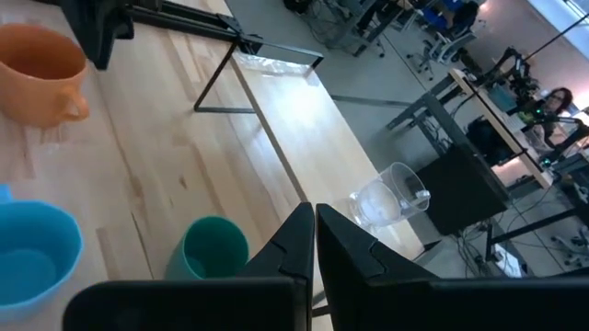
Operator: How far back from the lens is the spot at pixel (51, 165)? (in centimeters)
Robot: 36.8 cm
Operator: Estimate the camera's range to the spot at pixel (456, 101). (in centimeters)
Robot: 314.0 cm
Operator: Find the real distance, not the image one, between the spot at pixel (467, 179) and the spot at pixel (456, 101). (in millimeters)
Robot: 1094 mm
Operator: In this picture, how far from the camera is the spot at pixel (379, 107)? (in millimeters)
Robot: 3339 mm
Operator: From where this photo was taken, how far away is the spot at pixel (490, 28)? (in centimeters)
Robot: 451.3 cm
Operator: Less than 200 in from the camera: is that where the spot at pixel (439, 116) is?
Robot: yep
